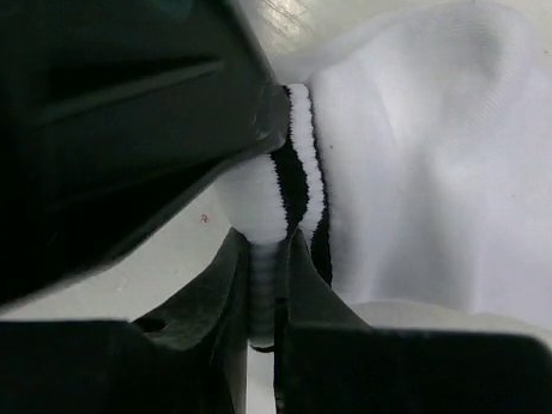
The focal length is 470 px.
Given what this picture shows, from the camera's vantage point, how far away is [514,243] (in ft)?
0.514

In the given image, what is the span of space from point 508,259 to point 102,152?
0.461ft

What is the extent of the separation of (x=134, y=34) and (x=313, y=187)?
3.38 inches

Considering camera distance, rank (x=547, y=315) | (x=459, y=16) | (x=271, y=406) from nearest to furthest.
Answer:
1. (x=271, y=406)
2. (x=459, y=16)
3. (x=547, y=315)

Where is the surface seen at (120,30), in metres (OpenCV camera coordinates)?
(-0.022, -0.025, 0.064)

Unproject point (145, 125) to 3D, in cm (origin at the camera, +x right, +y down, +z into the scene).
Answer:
(-2.0, -1.3, 7.2)

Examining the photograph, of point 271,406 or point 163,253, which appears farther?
point 163,253

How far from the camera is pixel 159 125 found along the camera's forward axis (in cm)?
7.6

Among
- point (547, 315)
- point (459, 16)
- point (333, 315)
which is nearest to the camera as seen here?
point (333, 315)

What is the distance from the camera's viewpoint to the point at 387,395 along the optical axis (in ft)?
0.102

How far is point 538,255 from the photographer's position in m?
0.157

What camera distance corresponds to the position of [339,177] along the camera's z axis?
14.7 centimetres

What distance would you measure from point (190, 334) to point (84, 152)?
0.030m

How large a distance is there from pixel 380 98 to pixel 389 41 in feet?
0.059

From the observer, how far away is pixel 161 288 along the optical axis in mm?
165

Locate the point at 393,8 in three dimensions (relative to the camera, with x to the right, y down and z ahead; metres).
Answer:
(0.037, -0.062, 0.143)

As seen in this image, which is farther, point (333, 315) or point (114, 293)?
point (114, 293)

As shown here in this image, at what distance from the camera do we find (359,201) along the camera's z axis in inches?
5.88

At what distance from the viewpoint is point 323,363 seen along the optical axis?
0.107 feet

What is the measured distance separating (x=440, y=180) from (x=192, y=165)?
9.1 centimetres

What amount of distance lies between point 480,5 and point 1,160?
0.140 m

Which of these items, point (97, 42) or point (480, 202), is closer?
point (97, 42)

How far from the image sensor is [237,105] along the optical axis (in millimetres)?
99
